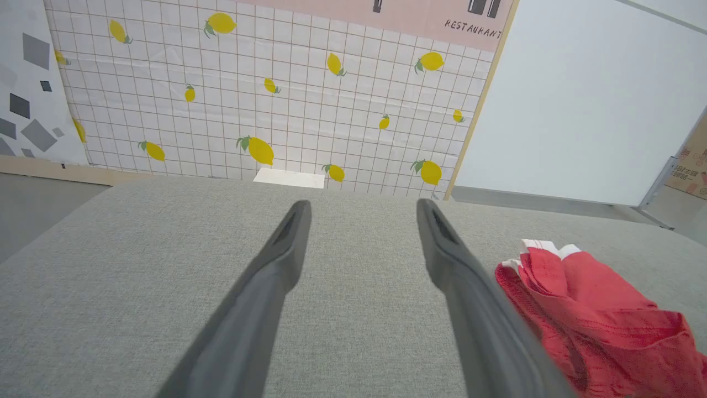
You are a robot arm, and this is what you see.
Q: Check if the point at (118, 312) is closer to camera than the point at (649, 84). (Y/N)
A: Y
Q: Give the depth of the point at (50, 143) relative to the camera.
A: 86.5 centimetres
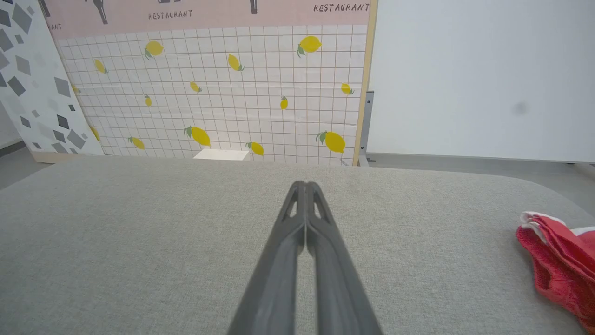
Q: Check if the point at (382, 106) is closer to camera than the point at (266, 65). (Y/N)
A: N
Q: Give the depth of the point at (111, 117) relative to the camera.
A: 106.7 centimetres
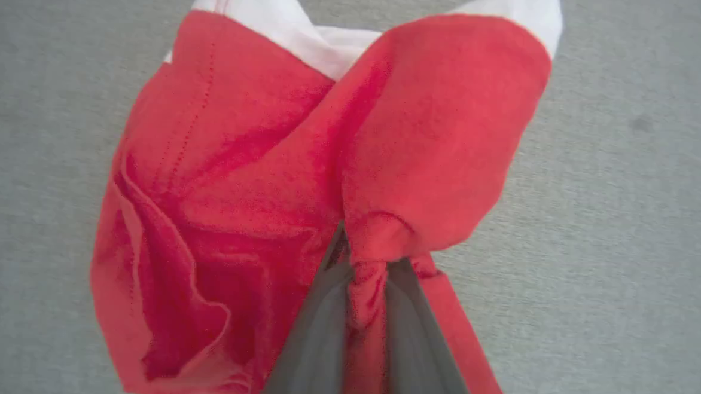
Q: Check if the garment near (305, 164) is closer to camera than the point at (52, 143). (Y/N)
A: Y
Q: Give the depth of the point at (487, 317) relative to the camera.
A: 15.4 centimetres
